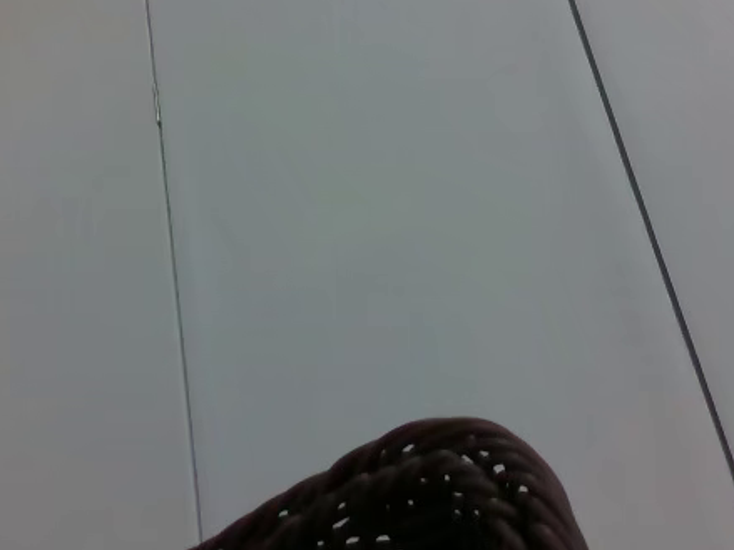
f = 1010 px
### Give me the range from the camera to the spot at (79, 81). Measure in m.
Approximately 1.03m.

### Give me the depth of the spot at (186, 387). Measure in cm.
Approximately 83cm.

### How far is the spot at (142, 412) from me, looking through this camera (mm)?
Approximately 854mm.

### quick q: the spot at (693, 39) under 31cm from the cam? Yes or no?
No.

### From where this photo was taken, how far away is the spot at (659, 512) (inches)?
Approximately 23in.

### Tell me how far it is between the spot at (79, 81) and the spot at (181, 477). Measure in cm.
Approximately 45cm.

